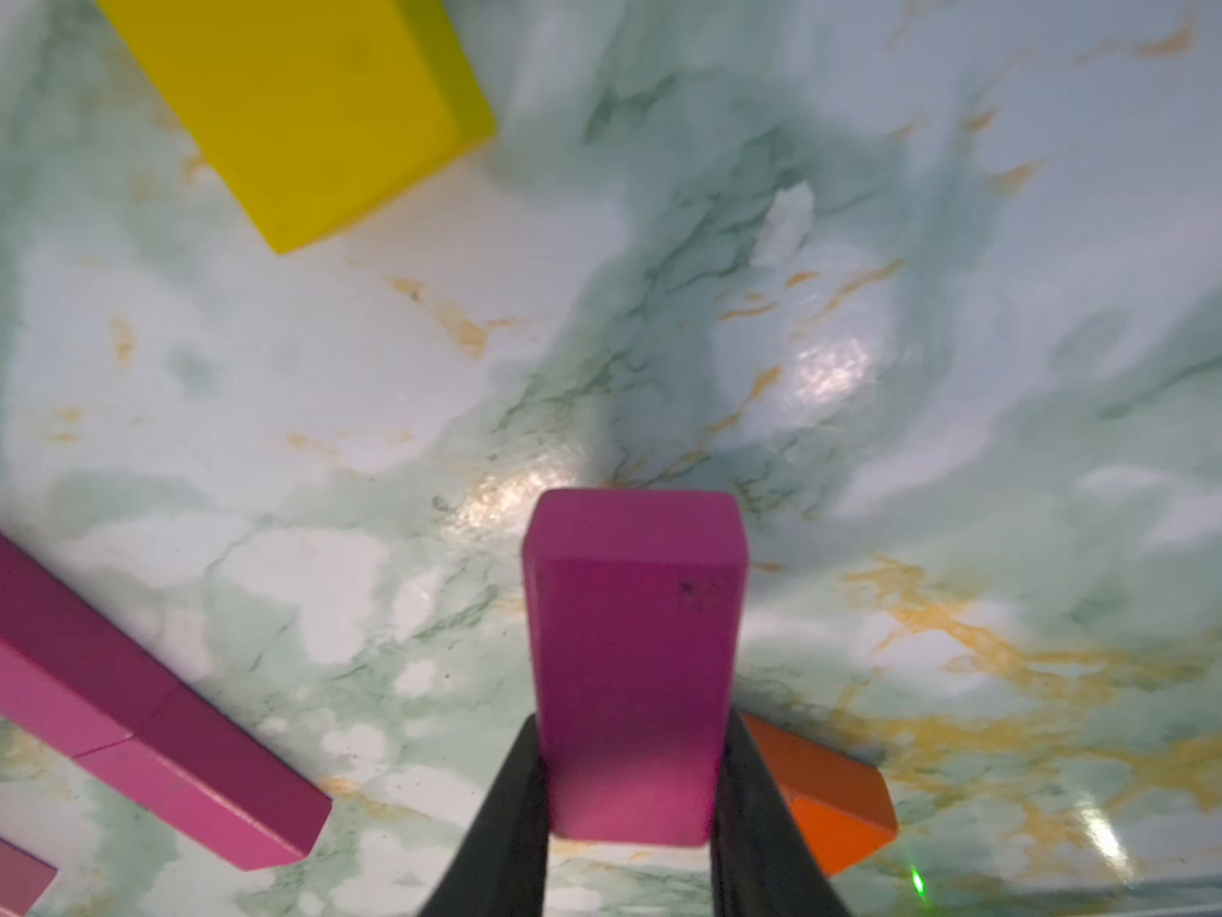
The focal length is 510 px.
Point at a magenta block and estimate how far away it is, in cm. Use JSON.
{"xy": [633, 558], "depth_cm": 6.2}
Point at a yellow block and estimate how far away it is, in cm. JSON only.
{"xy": [328, 97], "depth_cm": 5.7}
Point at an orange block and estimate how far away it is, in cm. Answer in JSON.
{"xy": [836, 794], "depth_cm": 12.0}
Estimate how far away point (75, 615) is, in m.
0.119
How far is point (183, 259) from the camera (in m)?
0.082
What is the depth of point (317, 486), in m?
0.101
